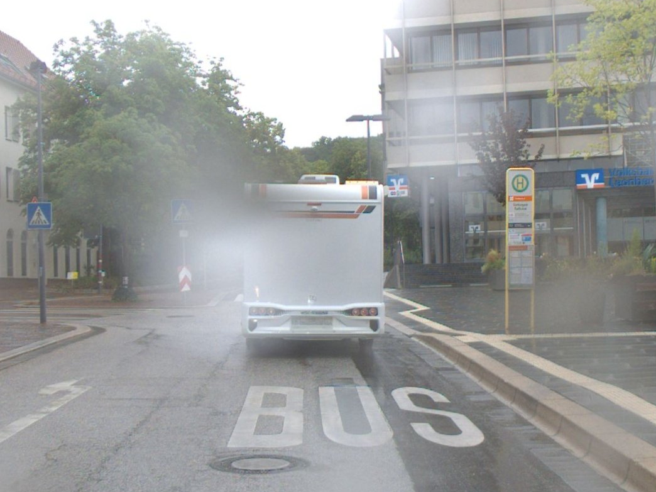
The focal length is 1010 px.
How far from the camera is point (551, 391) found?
10515mm

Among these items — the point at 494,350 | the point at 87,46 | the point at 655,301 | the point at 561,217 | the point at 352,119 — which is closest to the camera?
the point at 494,350

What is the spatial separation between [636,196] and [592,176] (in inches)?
91.2

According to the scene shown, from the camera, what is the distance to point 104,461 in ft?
26.0

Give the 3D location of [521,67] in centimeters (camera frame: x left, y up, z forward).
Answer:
(-965, 850, 5056)

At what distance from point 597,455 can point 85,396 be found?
239 inches

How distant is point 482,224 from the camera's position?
46.8 meters

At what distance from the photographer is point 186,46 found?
56341 millimetres

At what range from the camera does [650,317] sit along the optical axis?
19411mm

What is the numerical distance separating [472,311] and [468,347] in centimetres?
1024

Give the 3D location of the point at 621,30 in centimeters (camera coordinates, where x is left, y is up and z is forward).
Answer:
(-548, 384, 1889)

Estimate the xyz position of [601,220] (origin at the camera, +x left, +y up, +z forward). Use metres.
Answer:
(-12.50, 1.08, 46.05)

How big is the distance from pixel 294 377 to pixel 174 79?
4034 cm

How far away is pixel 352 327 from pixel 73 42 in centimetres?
3769

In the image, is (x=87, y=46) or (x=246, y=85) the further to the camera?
(x=246, y=85)

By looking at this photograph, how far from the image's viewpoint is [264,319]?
15.5m

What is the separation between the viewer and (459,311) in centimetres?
2595

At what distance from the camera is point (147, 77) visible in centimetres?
4822

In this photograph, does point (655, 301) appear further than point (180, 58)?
No

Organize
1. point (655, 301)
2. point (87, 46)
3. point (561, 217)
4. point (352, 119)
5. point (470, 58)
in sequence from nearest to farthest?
point (655, 301) → point (352, 119) → point (561, 217) → point (87, 46) → point (470, 58)

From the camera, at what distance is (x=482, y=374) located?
43.4ft

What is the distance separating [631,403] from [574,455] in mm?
1495

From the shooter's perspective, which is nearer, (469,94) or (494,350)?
(494,350)
